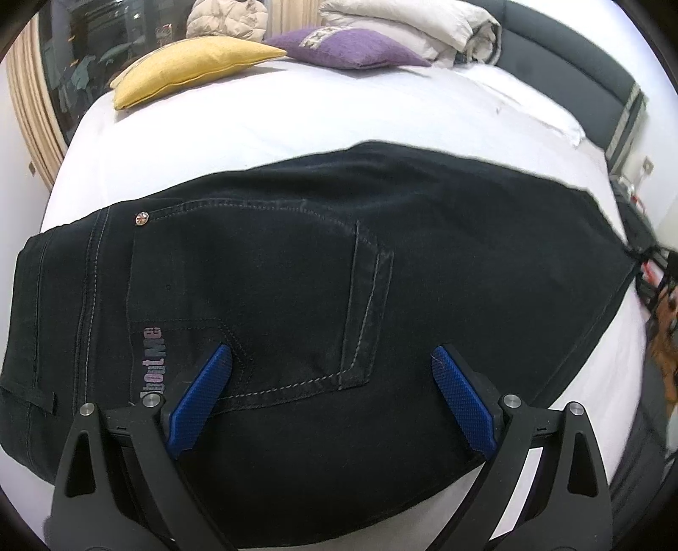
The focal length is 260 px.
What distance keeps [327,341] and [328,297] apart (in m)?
0.024

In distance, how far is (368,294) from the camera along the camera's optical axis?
0.142 metres

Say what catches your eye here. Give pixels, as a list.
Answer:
- pants (321, 271)
- bed (321, 123)

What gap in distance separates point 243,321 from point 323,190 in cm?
11.0

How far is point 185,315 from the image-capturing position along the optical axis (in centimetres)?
12.5

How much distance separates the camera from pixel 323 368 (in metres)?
0.122

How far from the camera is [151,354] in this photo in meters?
0.111

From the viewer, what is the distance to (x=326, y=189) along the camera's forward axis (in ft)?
0.610

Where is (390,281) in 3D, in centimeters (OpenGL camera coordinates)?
(3.3, -0.3, -14.7)

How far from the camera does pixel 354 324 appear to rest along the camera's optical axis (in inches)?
5.28

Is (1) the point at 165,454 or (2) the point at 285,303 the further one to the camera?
(2) the point at 285,303

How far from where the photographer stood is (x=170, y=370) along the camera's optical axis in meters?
0.109

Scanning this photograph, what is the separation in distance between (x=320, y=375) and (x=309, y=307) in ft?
0.118

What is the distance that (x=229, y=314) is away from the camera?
13.0 cm

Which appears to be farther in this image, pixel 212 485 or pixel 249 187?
pixel 249 187

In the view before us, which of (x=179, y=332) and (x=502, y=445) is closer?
(x=502, y=445)

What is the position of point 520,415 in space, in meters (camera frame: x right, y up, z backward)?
(0.061, -0.045, -0.060)

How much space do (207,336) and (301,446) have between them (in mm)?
72
